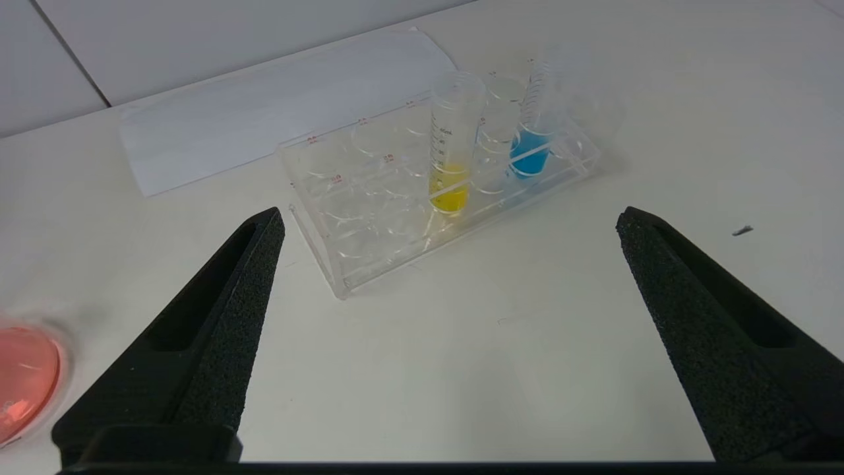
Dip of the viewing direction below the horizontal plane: 60 degrees
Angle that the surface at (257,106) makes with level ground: 1 degree
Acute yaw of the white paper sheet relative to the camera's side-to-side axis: 31 degrees
